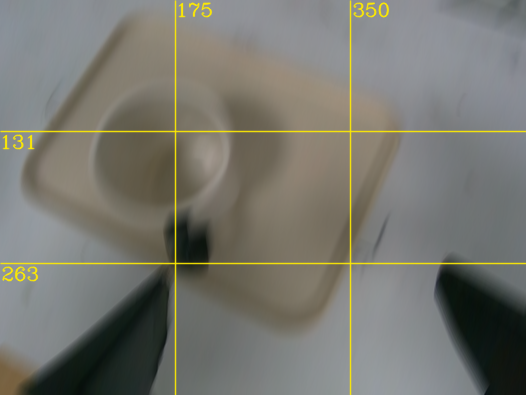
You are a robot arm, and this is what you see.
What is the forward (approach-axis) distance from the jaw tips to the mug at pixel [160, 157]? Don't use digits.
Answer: twenty centimetres
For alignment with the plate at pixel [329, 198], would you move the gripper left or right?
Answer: right
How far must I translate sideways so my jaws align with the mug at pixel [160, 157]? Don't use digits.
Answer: left by ten centimetres
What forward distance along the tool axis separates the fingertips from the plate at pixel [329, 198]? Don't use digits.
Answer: eighteen centimetres
